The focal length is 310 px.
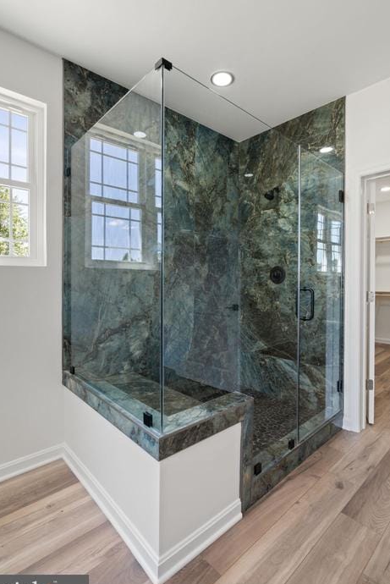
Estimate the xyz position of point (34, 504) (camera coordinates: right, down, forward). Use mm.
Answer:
(-910, 1199, 1783)

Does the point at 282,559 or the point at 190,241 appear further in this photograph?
the point at 190,241

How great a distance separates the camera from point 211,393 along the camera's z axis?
1.94 metres

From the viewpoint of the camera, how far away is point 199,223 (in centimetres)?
276

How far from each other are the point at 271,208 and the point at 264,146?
26.2 inches

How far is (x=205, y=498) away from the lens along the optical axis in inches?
56.4

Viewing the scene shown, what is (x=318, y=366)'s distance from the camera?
108 inches

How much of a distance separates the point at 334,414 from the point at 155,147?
2.46 metres

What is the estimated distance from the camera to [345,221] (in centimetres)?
258

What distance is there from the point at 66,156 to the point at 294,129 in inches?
82.6

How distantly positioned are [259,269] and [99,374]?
1.86m

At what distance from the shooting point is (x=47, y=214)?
7.03ft

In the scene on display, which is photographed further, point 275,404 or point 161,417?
point 275,404

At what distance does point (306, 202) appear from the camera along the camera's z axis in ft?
8.93

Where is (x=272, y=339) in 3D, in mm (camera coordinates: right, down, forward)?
(784, 477, 3074)

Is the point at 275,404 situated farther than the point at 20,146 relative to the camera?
Yes

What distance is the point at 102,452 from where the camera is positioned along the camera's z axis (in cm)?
174

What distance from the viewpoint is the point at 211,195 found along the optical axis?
9.73 ft

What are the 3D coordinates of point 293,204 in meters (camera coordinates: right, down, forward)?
(0.92, -0.82, 2.82)

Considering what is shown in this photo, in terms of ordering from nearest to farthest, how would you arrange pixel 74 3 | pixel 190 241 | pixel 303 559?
1. pixel 303 559
2. pixel 74 3
3. pixel 190 241

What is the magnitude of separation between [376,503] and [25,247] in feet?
8.83

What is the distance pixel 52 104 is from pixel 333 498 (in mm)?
3097

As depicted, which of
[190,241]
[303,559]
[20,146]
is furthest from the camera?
[190,241]
